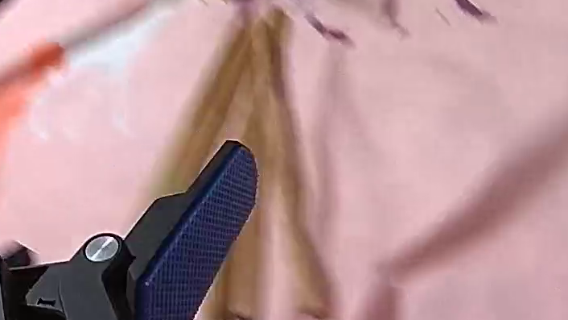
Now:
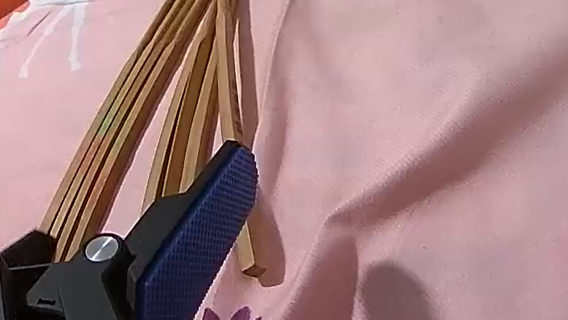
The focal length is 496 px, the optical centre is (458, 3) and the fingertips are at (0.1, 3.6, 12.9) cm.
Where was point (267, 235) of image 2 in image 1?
[327, 283]
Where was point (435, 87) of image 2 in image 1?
[458, 155]
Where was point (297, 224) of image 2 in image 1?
[350, 273]
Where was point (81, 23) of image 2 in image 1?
[122, 86]
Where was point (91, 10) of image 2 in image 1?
[130, 75]
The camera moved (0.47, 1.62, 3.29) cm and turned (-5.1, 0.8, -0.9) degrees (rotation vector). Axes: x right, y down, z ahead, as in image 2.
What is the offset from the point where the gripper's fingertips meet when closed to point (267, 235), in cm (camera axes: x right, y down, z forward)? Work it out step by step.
In image 1: (327, 283)
Lens distortion: noticeable, but triangulation still works here
Corrected for the turn = (327, 283) rotated by (5.1, -0.8, 0.9) degrees = (322, 226)
Parallax in x = 322 - 267 = 55 px
Pixels from centre = 322 - 458 = -136 px
Depth = (focal length * move right - pixels from centre * move ahead) / parallax = (496 * 0.47 - (-136) * 3.29) / 55 = (233.12 - (-447.44)) / 55 = 680.56 / 55 = 12.4 cm
Right of the camera ≈ -5.5 cm
Down from the camera ≈ 6.7 cm
Offset = (right, down, depth) - fingertips = (-5.5, 6.7, 12.4) - (0.1, 3.6, 12.9) = (-5.6, 3.1, -0.5) cm
If I closed now, would that point be between the fingertips? no
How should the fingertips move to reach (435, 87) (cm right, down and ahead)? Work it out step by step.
In image 1: (458, 155)
Lens distortion: too large to triangulate
Estimated depth ≈ 17.1 cm
Right of the camera = (x - centre x) * depth / focal length = (435 - 458) * 17.1 / 496 = -0.8 cm
Down from the camera = (y - centre y) * depth / focal length = (87 - 3) * 17.1 / 496 = 2.9 cm
Offset = (right, down, depth) - fingertips = (-0.8, 2.9, 17.1) - (0.1, 3.6, 12.9) = (-0.9, -0.7, 4.2) cm
If I closed now, would that point be between the fingertips? no
